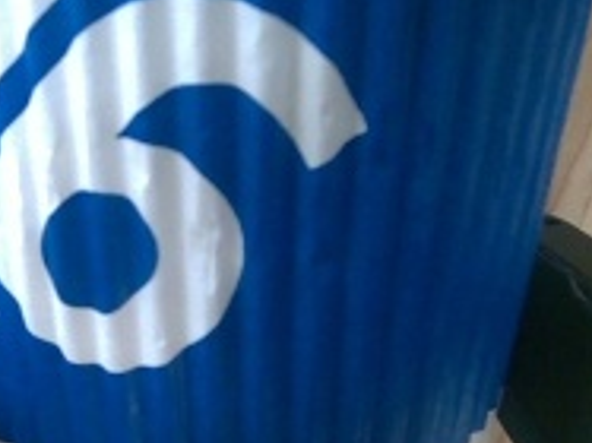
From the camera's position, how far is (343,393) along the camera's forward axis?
0.218ft

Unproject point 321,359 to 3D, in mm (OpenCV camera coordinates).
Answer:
(2, 13, 64)

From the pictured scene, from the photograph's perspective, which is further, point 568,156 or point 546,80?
point 568,156

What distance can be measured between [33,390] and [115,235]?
0.021 metres

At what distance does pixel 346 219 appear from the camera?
6.0cm

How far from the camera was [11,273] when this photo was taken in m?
0.062

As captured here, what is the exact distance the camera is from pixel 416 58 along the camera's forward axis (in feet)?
0.187

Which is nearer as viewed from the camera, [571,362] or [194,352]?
[194,352]

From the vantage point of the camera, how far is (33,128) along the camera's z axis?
0.056 meters

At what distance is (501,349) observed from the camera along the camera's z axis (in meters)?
0.080

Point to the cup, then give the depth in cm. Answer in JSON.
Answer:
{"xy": [242, 188], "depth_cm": 5.7}

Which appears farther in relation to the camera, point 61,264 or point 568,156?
point 568,156

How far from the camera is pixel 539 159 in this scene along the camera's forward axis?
0.232ft

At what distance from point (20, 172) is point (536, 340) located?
0.219 feet

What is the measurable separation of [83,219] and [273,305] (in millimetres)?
18

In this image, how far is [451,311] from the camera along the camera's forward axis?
0.069 meters

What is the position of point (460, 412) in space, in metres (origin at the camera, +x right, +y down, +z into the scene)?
(0.017, 0.020, 0.076)
